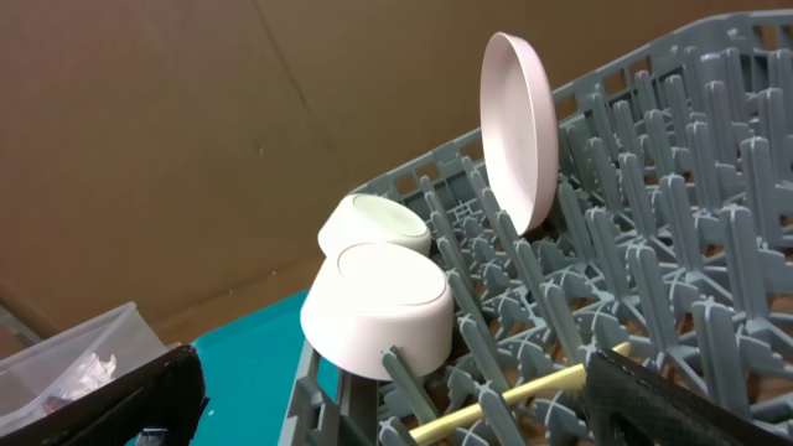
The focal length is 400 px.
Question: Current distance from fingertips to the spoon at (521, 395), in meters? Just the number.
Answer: 0.186

